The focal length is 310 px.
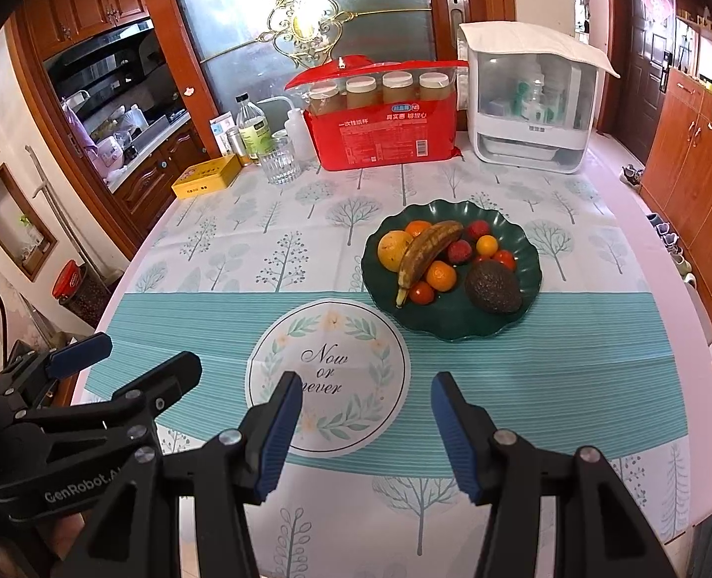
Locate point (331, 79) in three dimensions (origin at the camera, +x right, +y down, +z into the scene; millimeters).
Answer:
(-48, -381, 456)

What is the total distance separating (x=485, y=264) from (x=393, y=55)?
583mm

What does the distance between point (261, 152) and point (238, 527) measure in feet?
2.583

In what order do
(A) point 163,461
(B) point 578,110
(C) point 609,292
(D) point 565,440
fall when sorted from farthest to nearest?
(B) point 578,110 > (C) point 609,292 > (D) point 565,440 > (A) point 163,461

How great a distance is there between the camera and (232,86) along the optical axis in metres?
0.648

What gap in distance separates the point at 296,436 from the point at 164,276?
43.3cm

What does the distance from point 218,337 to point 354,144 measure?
0.432 meters

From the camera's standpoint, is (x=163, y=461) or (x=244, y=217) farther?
(x=244, y=217)

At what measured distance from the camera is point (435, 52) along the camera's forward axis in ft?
1.768

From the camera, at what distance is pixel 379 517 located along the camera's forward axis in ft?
0.776

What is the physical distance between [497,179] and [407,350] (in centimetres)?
39.4

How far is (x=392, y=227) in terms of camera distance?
0.444 meters

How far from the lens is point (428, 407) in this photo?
300 mm

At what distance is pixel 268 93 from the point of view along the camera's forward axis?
0.668 m

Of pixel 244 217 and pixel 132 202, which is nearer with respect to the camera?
pixel 244 217

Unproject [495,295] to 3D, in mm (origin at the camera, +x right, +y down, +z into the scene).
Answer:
(155, 6, 314)

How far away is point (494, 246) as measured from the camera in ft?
1.223

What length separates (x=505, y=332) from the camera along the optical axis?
332 mm

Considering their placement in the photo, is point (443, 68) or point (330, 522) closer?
point (330, 522)

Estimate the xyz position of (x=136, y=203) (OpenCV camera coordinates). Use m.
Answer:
(-1.155, -0.458, 1.243)

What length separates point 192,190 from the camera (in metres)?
0.694

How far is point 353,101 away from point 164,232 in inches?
20.84

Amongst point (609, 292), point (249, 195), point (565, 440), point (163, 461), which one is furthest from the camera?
point (249, 195)
